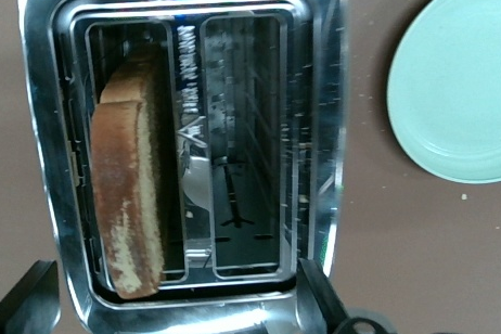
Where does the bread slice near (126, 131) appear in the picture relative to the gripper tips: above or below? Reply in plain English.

In the picture, the bread slice near (126, 131) is above the gripper tips.

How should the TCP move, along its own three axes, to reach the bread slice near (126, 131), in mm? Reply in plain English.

22 millimeters to the left, 53 millimeters up and 12 millimeters forward in the hand's frame.

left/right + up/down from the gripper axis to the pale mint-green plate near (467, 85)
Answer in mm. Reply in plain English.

To line the gripper up with the pale mint-green plate near (467, 85) in its own frame, it should move 256 millimeters to the right and 67 millimeters up.

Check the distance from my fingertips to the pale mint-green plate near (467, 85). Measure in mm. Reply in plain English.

It measures 352 millimeters.

